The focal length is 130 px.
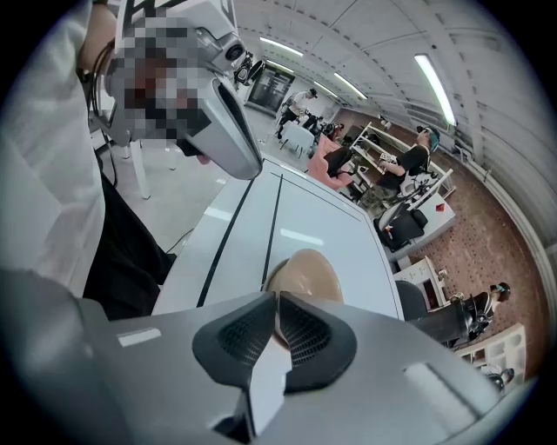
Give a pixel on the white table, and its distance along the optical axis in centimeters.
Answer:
(305, 221), 31.8 centimeters

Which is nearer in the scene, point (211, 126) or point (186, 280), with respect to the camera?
point (211, 126)

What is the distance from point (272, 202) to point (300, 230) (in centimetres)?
9.3

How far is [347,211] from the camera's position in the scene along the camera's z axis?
49.0 cm

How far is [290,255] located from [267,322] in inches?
6.00

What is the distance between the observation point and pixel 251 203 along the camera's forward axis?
26.8 cm

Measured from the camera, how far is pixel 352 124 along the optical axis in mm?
3898

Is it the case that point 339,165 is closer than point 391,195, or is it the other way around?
point 391,195

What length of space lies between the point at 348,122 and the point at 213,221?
6318 mm

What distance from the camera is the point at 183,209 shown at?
97.2 centimetres

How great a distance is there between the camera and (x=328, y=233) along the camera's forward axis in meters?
0.336

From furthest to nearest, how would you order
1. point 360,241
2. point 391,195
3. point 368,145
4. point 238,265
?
1. point 368,145
2. point 391,195
3. point 360,241
4. point 238,265

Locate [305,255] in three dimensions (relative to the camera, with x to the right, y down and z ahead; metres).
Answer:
(0.034, 0.040, 0.163)

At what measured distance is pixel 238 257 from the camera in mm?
187

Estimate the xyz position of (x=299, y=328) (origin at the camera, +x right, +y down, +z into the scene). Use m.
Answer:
(0.014, 0.069, 0.073)

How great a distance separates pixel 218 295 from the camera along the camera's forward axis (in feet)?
0.471

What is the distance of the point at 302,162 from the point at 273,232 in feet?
10.937

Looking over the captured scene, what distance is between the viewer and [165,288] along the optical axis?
118 mm

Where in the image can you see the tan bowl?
(307, 271)
